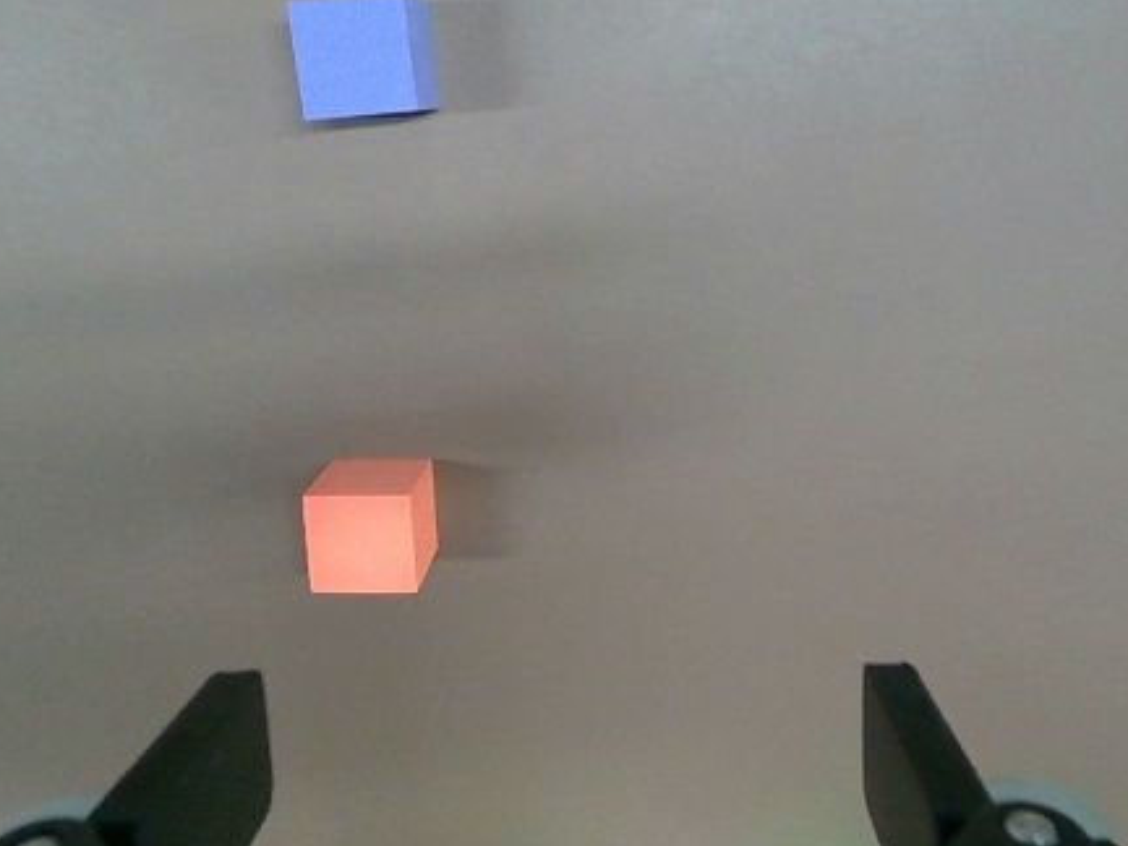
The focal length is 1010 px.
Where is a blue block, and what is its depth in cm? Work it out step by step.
Position in the image: (361, 48)
Opposite edges: (295, 60), (433, 50)
Size in pixels = √((433 - 295)² + (60 - 50)²) = 138 px
Actual size ≈ 7.1 cm
Distance from the camera = focal length · actual size / size in pixels = 1010 · 7.1 / 138 = 52.0 cm
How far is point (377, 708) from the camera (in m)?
0.665
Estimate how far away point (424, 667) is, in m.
0.657
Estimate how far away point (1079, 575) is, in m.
0.632
